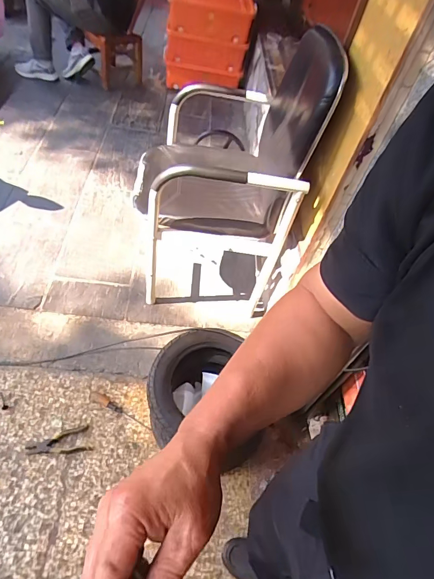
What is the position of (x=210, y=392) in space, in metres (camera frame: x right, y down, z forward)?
(-0.006, 0.092, 0.331)

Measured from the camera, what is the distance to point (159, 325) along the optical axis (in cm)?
134.5

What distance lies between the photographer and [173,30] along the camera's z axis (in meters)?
1.937

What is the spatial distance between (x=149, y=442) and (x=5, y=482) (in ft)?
1.357

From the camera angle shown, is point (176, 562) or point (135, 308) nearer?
point (176, 562)

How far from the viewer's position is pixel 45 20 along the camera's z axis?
192.9cm

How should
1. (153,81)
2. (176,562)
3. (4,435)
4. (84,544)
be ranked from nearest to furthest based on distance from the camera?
(176,562)
(84,544)
(4,435)
(153,81)

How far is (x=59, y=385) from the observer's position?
4.073 feet

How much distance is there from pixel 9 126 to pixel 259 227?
152.2 centimetres

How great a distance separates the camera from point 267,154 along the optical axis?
1.338 meters

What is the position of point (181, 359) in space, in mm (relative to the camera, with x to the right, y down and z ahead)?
(-108, 214, 1131)

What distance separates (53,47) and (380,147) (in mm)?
2092

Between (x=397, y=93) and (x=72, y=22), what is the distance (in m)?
1.905

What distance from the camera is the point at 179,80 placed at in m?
2.141

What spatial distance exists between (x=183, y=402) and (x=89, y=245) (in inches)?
30.76

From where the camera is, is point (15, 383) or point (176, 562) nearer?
point (176, 562)

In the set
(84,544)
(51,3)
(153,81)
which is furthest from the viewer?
(153,81)

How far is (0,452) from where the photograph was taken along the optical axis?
110.0cm

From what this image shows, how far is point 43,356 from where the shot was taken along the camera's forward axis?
49.98 inches

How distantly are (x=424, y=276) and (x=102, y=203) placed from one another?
1.600m

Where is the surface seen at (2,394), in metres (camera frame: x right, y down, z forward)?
(-0.695, 0.341, 1.195)

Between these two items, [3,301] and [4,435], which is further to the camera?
[3,301]

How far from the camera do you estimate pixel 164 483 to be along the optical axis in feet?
0.825
